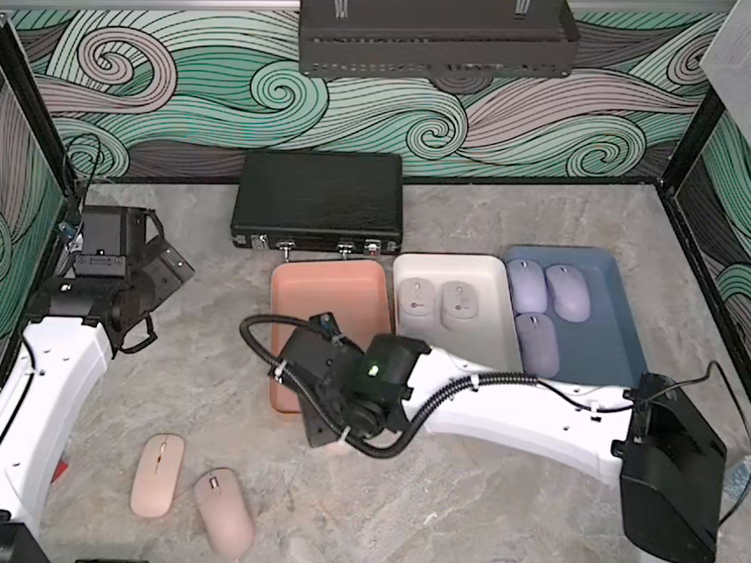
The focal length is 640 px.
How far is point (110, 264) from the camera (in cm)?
62.0
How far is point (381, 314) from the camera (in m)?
1.020
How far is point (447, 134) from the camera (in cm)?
121.6
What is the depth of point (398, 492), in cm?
86.0
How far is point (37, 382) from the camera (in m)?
0.493
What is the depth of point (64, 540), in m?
0.821
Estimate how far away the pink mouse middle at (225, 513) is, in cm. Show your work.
Endpoints: (210, 467), (240, 559)
Physical size: about 11.9 cm
Size in pixels = sqrt((240 - 210)^2 + (559 - 467)^2) = 97 px
Depth = focal length * physical size / size in pixels = 640 * 11.9 / 97 = 78.5 cm
